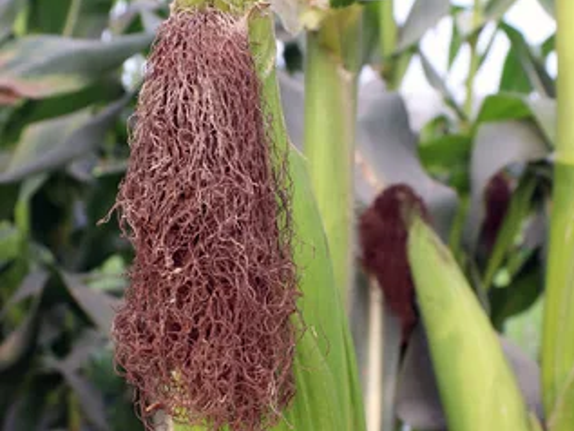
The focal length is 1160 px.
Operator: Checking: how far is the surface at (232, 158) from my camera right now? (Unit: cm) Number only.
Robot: 29.5
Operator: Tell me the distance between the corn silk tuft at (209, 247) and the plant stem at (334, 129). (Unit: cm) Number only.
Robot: 11.8
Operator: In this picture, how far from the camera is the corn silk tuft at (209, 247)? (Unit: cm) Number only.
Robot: 30.0
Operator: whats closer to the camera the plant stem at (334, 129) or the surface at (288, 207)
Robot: surface at (288, 207)
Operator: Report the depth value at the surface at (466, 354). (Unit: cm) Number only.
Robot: 44.7
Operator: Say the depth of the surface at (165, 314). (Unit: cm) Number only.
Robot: 30.8
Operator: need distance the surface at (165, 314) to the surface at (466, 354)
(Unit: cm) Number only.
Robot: 16.7
